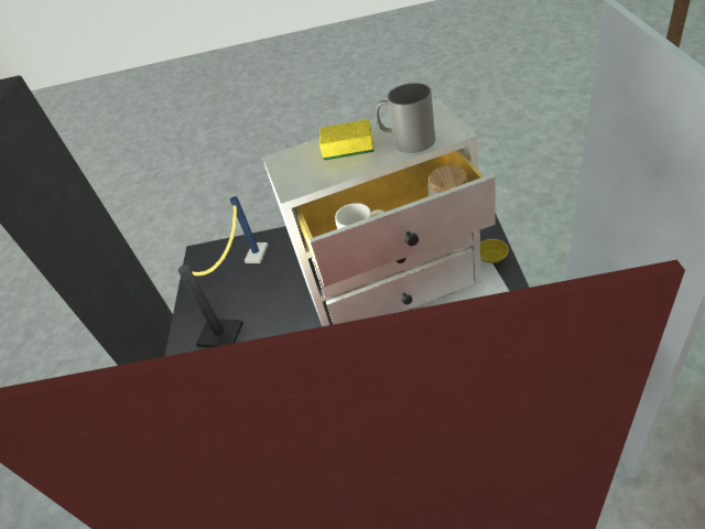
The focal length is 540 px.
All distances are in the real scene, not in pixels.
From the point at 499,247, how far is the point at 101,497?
1121mm

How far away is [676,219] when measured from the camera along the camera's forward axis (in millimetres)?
1246

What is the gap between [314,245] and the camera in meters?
1.03

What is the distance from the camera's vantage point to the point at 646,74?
4.120 ft

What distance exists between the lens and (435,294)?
4.615 feet

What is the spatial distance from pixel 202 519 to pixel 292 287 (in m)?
0.69

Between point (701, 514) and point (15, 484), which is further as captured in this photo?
point (15, 484)

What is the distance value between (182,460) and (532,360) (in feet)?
1.90

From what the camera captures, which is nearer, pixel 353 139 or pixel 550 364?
pixel 550 364

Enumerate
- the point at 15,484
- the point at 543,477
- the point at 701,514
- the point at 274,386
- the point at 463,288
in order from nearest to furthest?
the point at 274,386
the point at 543,477
the point at 463,288
the point at 701,514
the point at 15,484

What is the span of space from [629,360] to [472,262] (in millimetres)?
594

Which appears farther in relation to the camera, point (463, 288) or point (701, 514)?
point (701, 514)

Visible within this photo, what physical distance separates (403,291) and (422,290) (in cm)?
5.3

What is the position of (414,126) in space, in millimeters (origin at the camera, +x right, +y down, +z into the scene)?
(126, -279, 1094)

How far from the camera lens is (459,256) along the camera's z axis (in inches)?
52.85

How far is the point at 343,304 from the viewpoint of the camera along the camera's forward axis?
52.02 inches

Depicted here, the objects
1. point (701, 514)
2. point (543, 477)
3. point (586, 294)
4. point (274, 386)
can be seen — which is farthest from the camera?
point (701, 514)

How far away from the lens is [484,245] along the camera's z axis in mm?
1527

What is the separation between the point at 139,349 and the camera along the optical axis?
230.6cm

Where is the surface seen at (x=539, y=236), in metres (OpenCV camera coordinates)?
(0.943, -0.142, 2.735)

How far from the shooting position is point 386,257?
111.0 centimetres

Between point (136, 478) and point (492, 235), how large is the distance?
1111 mm

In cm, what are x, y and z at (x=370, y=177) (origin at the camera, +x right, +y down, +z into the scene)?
(3.8, -17.9, 112.3)
